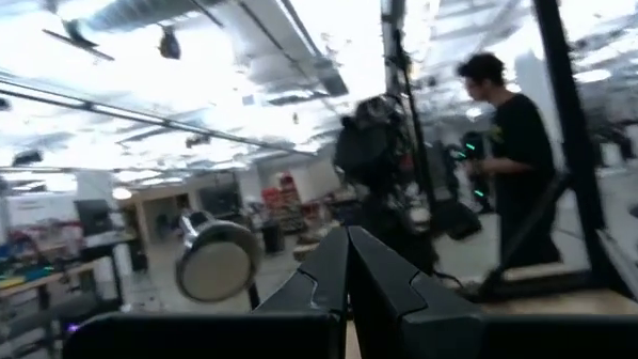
(1) What is the distance between the camera and the spot at column 490, row 20? Round it.
Solution: 3.8m
(2) Where in the image do you see the person, and how far from the camera (in m)?
Solution: column 516, row 150, 1.7m
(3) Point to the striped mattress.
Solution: No striped mattress visible
